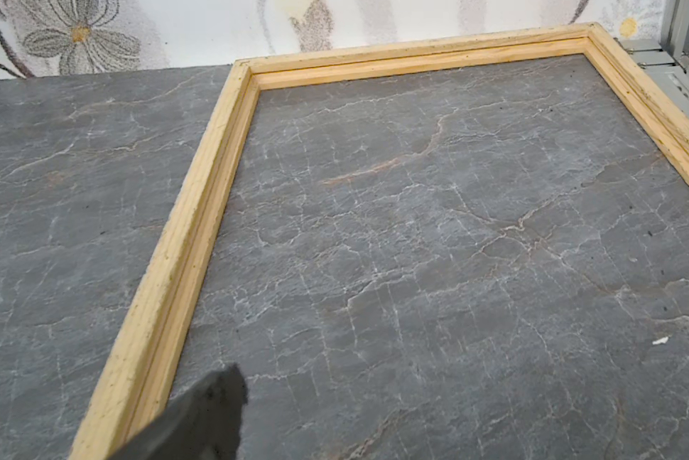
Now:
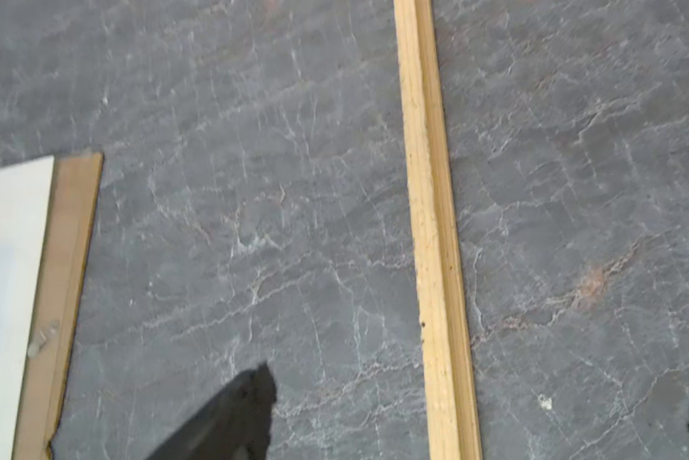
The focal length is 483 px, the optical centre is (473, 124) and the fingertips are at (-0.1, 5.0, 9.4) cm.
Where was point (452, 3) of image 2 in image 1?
[253, 185]
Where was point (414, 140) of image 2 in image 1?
[148, 290]
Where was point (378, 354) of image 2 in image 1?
out of view
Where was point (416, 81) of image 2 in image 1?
[178, 235]
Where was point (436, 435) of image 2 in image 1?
out of view
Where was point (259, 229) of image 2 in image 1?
out of view
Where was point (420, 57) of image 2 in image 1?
[193, 216]
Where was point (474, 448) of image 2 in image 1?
out of view
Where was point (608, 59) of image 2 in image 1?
[392, 234]
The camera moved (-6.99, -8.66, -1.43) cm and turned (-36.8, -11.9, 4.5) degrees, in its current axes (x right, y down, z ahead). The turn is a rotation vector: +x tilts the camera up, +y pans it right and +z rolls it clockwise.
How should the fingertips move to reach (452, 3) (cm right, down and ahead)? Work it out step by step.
In image 1: (253, 185)
Lens distortion: small, but non-square pixels can throw off triangulation
Estimated depth ~ 31.9 cm
Right of the camera ~ -1.5 cm
Down from the camera ~ -7.5 cm
From the fingertips = (right, down, depth) - fingertips = (-1.5, -7.5, 31.9) - (-0.1, 5.0, 9.4) = (-1.4, -12.5, 22.5) cm
Between the fingers? no
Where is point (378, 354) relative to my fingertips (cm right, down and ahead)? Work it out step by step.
In image 1: out of view, so can't triangulate
Estimated depth ~ 26.2 cm
Right of the camera ~ -5.2 cm
Down from the camera ~ 11.7 cm
From the fingertips = (right, down, depth) - fingertips = (-5.2, 11.7, 26.2) - (-0.1, 5.0, 9.4) = (-5.1, 6.7, 16.8) cm
Between the fingers? no
